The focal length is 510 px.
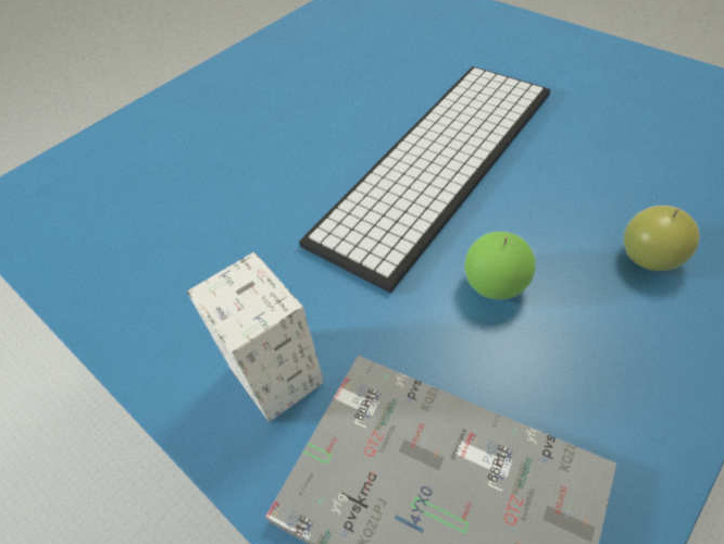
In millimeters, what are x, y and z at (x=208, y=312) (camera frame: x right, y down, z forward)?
(-121, 32, 400)

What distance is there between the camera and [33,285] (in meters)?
0.60

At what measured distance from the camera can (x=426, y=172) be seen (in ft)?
2.17

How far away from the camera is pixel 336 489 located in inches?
16.53

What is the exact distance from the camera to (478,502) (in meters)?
0.41

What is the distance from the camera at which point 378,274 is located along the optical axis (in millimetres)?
564

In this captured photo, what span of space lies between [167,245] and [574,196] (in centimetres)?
50.9

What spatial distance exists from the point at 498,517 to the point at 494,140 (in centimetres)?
47.8

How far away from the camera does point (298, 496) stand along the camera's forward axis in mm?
418

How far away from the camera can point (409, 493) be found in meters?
0.41

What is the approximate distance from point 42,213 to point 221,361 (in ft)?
1.19

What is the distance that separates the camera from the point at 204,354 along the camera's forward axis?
0.53 m

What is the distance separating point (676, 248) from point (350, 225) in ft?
1.14

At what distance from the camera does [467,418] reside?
17.76 inches

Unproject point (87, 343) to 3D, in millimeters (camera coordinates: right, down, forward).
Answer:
(-296, 77, 549)

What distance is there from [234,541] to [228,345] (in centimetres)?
95.0

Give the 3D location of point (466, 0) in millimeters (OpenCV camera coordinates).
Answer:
(197, -509, 980)

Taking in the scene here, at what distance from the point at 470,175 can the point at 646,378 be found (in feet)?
1.02
